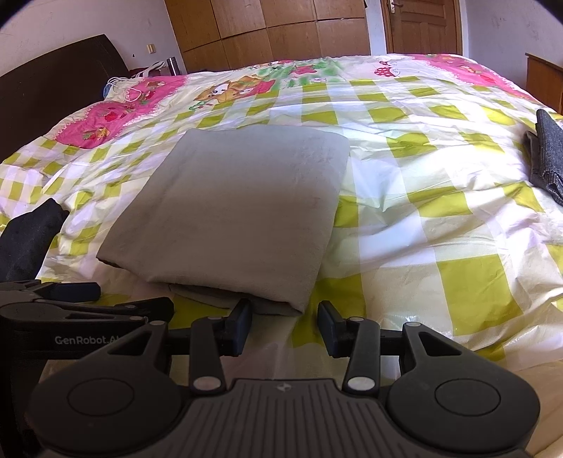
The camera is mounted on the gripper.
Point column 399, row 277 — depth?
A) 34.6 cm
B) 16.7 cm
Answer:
B
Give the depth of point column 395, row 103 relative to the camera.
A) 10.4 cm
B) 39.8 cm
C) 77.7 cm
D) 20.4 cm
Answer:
B
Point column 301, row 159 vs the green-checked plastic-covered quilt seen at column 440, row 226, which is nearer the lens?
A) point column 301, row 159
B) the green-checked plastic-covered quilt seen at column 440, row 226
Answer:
B
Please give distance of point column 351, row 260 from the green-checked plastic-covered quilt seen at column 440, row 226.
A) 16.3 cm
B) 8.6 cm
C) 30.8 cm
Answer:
B
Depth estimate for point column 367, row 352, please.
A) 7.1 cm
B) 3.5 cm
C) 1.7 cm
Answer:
A
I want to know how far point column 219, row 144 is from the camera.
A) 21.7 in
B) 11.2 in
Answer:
B
